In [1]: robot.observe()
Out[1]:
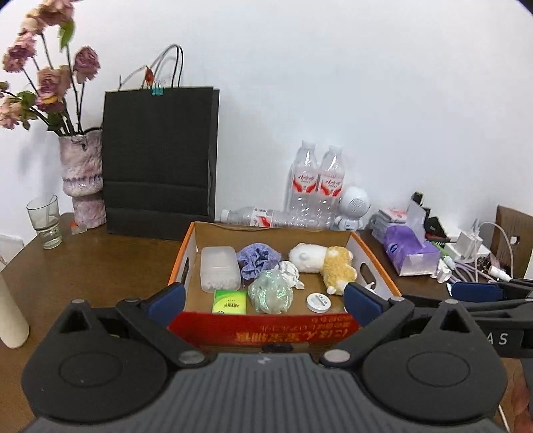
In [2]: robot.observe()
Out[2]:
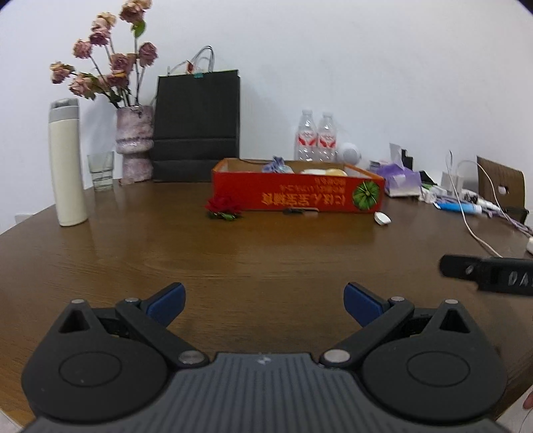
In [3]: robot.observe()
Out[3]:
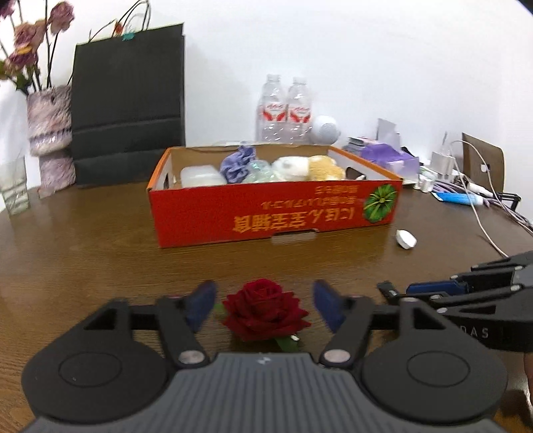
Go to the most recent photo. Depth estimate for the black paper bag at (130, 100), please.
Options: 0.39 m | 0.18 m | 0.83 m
0.39 m
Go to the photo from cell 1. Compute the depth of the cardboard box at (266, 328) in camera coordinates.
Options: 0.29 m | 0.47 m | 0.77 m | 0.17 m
0.29 m
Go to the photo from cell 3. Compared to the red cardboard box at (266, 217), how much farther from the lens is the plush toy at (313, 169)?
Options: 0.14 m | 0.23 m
0.14 m
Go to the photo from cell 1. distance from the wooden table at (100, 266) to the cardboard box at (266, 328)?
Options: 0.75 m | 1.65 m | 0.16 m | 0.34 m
0.34 m
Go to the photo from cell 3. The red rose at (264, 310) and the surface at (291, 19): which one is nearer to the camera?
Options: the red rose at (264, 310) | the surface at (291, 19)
the red rose at (264, 310)
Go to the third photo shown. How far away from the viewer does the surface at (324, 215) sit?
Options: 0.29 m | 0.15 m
0.29 m
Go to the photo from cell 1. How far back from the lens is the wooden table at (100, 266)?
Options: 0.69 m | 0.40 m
0.40 m
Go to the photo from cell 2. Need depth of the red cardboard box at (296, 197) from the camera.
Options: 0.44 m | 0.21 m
0.44 m
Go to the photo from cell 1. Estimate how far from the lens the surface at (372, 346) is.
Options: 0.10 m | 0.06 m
0.06 m
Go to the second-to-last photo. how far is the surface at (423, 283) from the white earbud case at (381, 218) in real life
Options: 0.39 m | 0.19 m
0.19 m
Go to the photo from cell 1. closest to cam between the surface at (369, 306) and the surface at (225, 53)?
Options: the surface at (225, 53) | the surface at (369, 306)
the surface at (369, 306)
